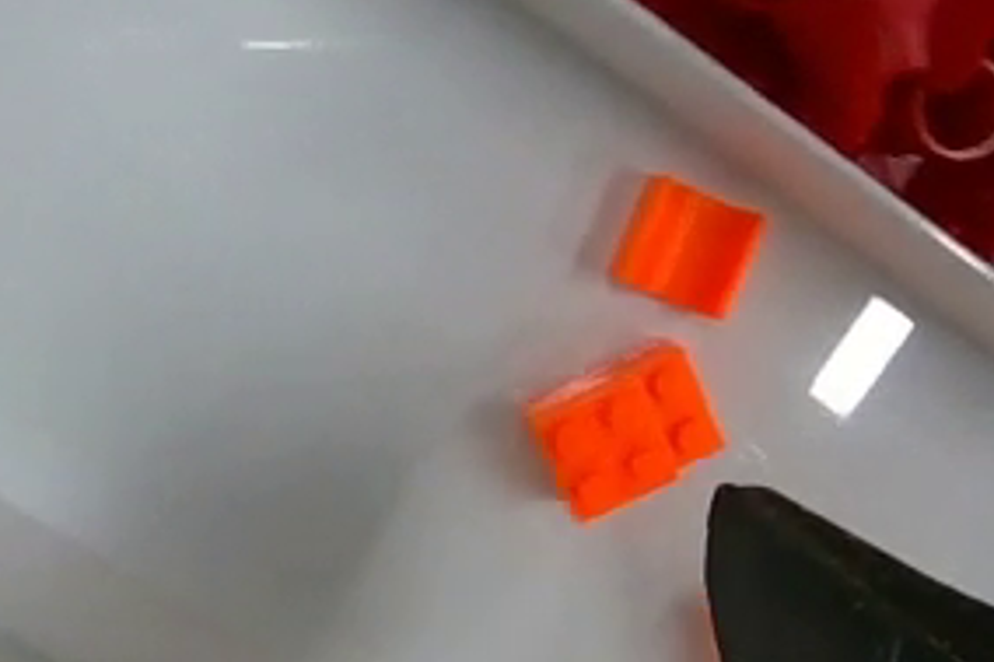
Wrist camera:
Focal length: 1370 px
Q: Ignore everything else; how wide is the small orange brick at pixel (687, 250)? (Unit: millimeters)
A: Roughly 18 mm.
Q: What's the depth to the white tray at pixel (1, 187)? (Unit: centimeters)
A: 19 cm, roughly.
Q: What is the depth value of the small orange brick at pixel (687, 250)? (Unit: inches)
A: Somewhere near 8 in.
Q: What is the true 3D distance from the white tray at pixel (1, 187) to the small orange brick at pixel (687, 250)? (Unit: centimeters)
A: Just about 10 cm.
